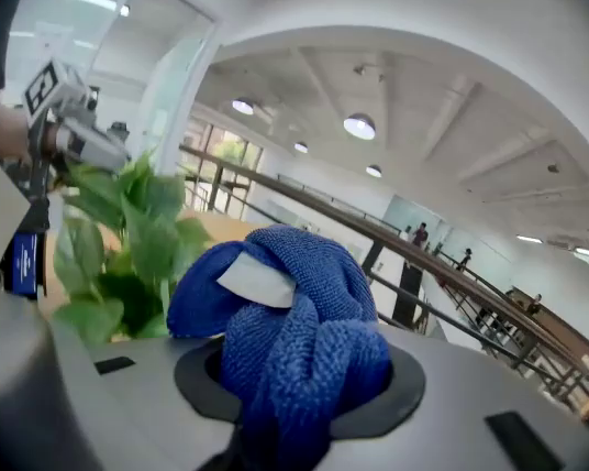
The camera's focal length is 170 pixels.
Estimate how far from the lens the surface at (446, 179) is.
roughly 4.08 metres
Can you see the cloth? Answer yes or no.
yes
